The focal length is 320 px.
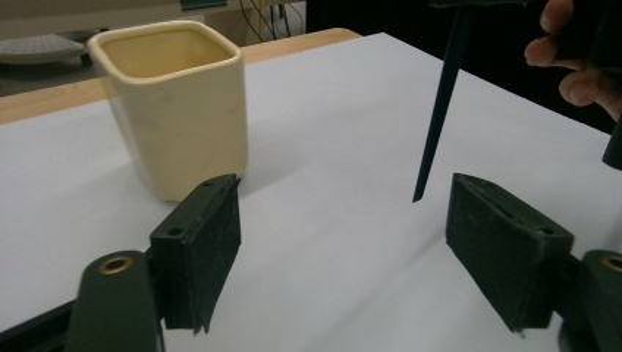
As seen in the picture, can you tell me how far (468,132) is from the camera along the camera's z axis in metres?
0.374

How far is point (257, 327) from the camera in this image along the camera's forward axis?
0.192 metres

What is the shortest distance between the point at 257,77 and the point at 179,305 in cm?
38.6

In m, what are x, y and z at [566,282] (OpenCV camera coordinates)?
(0.052, 0.022, 0.064)

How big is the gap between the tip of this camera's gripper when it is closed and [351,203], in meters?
0.164

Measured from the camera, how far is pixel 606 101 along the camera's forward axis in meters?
0.181

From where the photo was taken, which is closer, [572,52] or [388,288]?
[572,52]

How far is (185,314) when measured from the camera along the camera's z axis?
68 millimetres

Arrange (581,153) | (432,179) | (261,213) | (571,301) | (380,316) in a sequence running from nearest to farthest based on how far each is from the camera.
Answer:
(571,301) → (380,316) → (261,213) → (432,179) → (581,153)

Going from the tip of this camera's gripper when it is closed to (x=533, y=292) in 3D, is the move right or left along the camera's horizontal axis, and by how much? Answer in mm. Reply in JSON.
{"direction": "right", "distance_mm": 37}

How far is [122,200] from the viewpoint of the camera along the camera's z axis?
25.1 cm

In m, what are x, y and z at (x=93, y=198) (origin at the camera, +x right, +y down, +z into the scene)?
(-0.171, 0.018, 0.249)

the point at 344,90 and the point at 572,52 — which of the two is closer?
the point at 572,52

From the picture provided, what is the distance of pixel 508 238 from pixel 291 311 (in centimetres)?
15.7

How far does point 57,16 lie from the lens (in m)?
1.066

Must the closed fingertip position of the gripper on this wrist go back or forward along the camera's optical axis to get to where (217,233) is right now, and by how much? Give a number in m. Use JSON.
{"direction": "back", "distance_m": 0.033}

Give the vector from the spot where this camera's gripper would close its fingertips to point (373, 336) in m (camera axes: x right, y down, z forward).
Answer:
(0.029, 0.093, 0.082)

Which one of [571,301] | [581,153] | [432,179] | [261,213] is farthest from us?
[581,153]

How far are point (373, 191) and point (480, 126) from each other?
0.195 meters

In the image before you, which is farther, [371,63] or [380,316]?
[371,63]

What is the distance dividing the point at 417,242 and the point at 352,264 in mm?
58

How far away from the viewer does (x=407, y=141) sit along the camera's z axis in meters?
0.348

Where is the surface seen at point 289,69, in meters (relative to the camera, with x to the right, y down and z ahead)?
(-0.028, -0.148, 0.443)

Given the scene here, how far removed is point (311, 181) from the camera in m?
0.287

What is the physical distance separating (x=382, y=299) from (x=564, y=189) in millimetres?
239

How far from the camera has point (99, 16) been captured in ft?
3.724

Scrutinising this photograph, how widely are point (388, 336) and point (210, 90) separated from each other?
191 mm
